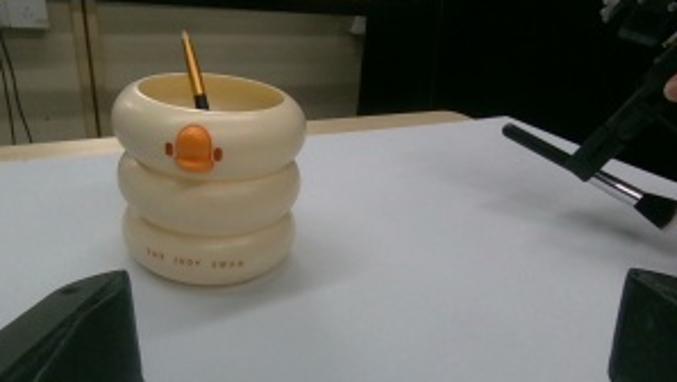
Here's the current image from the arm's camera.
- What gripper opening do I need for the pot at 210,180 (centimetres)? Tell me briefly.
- For the pot at 210,180, the width is 9.6 cm.
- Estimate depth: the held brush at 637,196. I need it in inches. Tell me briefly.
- In this image, the depth of the held brush at 637,196 is roughly 14.9 in.
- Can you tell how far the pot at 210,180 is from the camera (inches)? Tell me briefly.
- The z-distance from the camera to the pot at 210,180 is 9.6 in.
